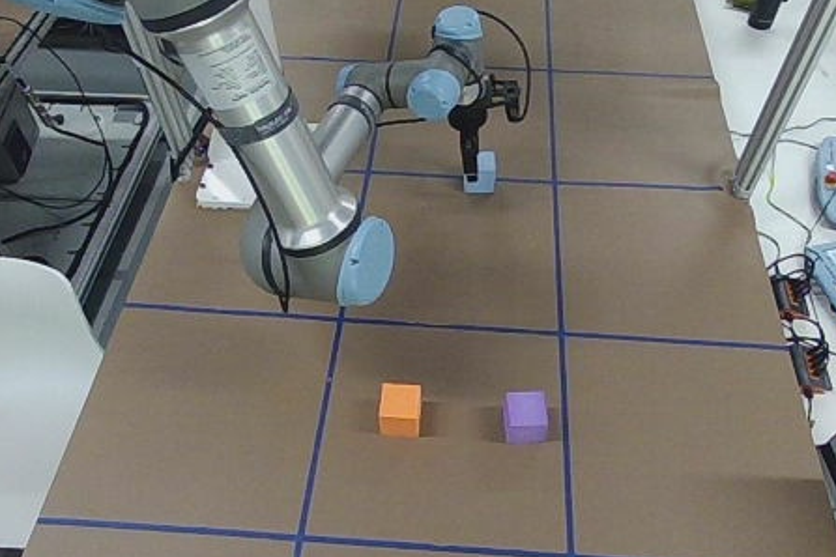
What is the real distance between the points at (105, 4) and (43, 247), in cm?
191.9
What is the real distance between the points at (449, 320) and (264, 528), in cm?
47.9
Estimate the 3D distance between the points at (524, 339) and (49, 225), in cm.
189.9
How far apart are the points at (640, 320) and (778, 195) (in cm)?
61.0
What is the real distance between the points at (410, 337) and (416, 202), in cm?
34.4
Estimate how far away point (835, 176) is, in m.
1.568
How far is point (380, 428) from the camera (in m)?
1.109
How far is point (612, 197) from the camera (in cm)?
144.2
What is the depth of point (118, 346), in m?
1.212
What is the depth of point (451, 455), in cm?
109.4
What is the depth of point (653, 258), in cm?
134.1
